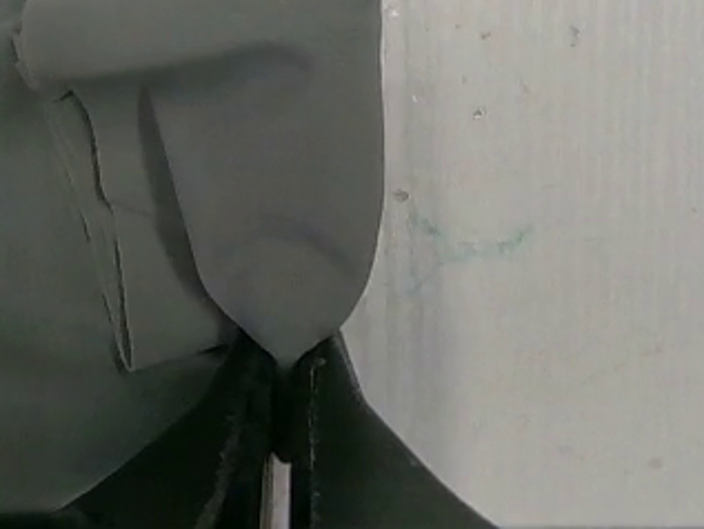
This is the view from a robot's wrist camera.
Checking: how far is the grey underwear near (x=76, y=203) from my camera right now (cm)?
~13.4 cm
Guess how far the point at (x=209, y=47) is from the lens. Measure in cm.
~12.7 cm
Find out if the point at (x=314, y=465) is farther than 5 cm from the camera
Yes
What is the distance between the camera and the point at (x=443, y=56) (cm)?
~15.1 cm
